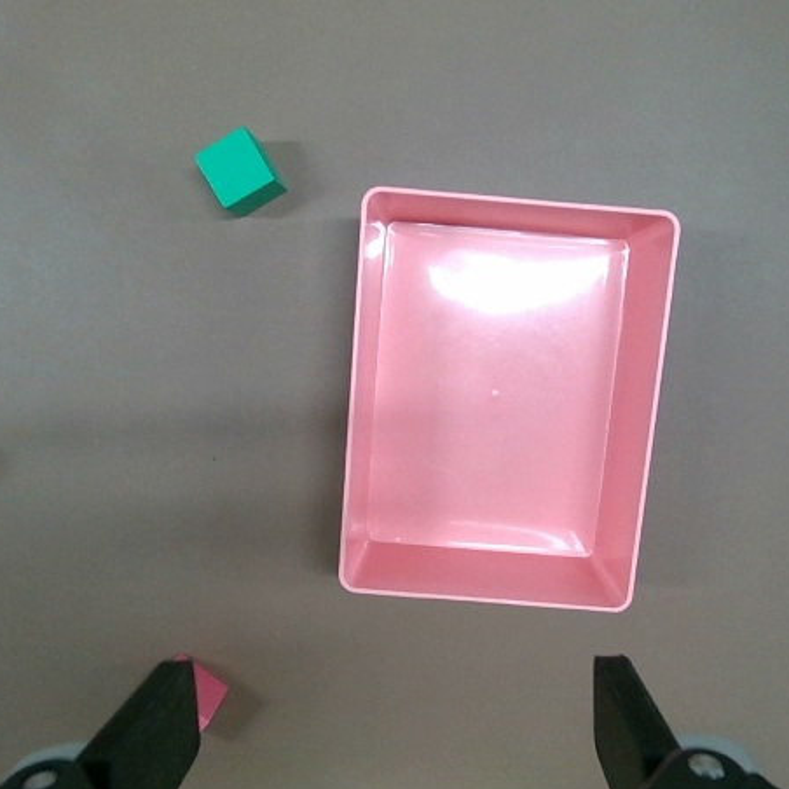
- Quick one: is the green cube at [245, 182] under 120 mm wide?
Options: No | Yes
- Yes
